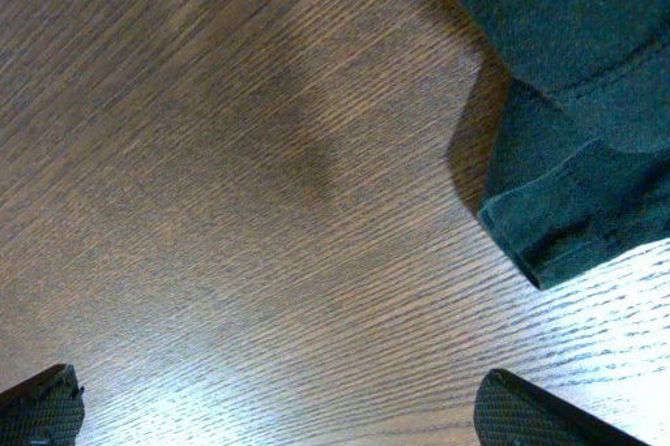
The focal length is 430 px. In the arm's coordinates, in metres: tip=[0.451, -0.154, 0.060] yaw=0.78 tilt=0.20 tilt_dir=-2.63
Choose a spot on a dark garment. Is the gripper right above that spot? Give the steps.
Dark garment: at (593, 180)
Going straight down, the gripper lands at: (312, 264)
Gap right in the image ≈ 0.080 m
Gap up in the image ≈ 0.037 m
Image right, in the arm's axes = (cos(yaw), sin(yaw)) = (cos(0.78), sin(0.78)) = (0.711, 0.703)
Image up, in the arm's axes = (-sin(yaw), cos(yaw)) = (-0.703, 0.711)
Move = gap right × image right + gap up × image up = 0.080 × (0.711, 0.703) + 0.037 × (-0.703, 0.711) = (0.031, 0.083) m
Target = tip + move = (0.451, -0.154) + (0.031, 0.083) = (0.482, -0.071) m
Distance to move = √(0.031² + 0.083²) = 0.089 m
Lined up (within 0.02 m)? 0.089 ≥ 0.02, so no
